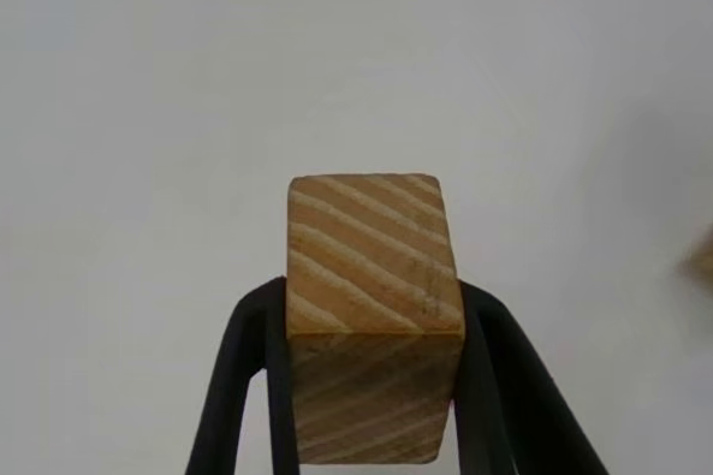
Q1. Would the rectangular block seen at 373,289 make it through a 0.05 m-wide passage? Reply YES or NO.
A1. YES

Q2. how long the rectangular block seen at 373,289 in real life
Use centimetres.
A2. 4.9 cm

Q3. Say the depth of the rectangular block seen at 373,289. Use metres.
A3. 0.118 m

